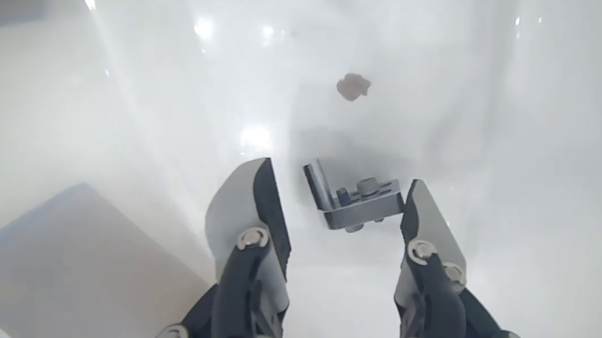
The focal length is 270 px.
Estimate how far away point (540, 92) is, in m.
0.107
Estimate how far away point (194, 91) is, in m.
0.118
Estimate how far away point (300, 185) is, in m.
0.140
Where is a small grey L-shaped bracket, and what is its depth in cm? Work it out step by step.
Location: (355, 205)
Endpoints: (310, 191), (400, 213)
Size in the image = √((400 − 310)² + (213 − 191)²) = 93 px
Real size ≈ 4.1 cm
Depth = focal length × real size / size in the image = 270 × 4.1 / 93 = 11.9 cm
